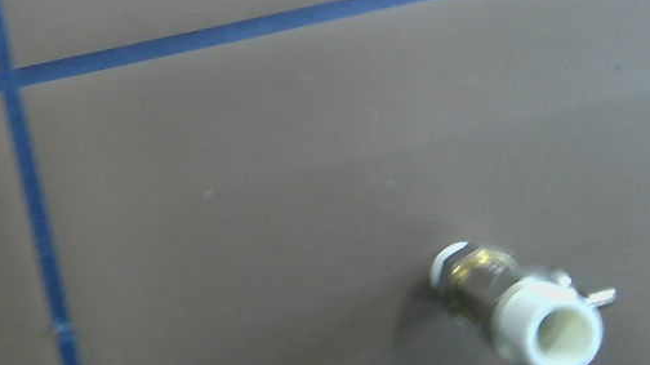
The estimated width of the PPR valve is 3.9cm.
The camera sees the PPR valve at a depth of 24.3cm.
